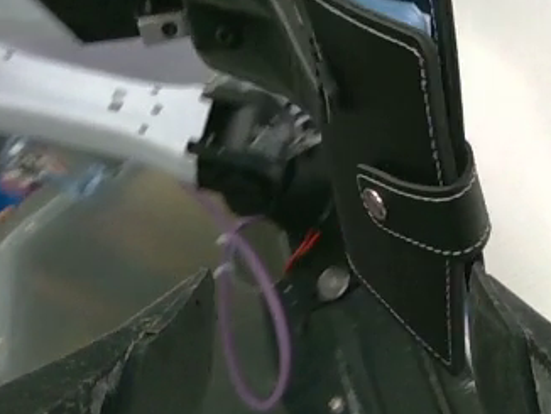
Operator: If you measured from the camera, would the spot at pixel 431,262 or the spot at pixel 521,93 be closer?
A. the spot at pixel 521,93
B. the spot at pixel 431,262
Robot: B
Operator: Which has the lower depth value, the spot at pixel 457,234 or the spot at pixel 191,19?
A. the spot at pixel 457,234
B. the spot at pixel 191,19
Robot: A
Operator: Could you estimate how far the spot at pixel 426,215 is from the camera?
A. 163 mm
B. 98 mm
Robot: A
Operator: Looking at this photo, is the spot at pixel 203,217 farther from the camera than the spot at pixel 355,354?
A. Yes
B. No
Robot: A
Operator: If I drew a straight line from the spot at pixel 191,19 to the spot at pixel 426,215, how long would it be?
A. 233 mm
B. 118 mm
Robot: B
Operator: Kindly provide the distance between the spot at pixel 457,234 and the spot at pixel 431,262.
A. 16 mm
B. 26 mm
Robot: A
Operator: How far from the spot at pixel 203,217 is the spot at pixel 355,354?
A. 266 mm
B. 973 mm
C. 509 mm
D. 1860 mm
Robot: A
